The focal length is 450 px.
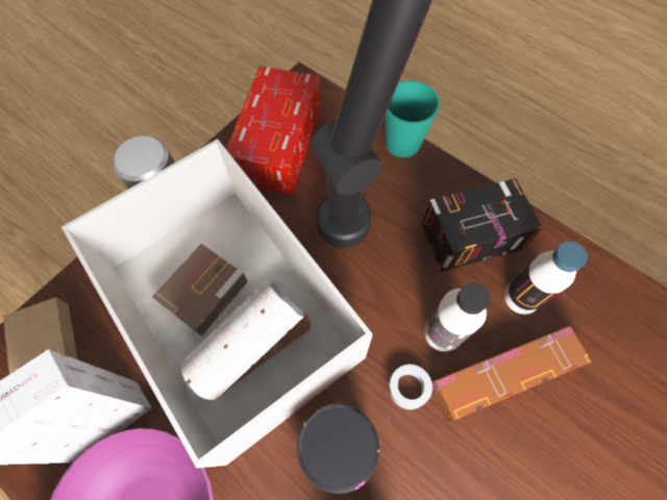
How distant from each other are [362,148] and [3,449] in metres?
0.41

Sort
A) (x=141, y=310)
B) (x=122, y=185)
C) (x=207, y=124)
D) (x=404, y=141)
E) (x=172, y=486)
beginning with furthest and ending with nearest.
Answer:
1. (x=207, y=124)
2. (x=122, y=185)
3. (x=404, y=141)
4. (x=141, y=310)
5. (x=172, y=486)

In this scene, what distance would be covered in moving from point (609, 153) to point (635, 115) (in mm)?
211

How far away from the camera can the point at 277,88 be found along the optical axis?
25.84 inches

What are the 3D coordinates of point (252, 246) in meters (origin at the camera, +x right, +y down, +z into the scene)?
(-0.111, -0.005, 0.621)

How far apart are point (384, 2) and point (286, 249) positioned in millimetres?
311

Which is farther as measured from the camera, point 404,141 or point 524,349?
point 404,141

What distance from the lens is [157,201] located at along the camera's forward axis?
56.4cm

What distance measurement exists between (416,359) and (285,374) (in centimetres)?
16.2

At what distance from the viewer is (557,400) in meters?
0.54

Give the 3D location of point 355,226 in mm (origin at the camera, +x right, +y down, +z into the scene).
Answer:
(29, -31, 597)

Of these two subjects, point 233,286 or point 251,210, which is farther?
point 251,210

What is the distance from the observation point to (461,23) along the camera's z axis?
5.858 feet

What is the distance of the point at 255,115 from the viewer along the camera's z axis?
636 millimetres

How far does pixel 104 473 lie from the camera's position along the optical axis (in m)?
0.49

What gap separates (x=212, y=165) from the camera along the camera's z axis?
57.5 cm

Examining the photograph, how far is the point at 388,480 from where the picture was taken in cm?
50.5
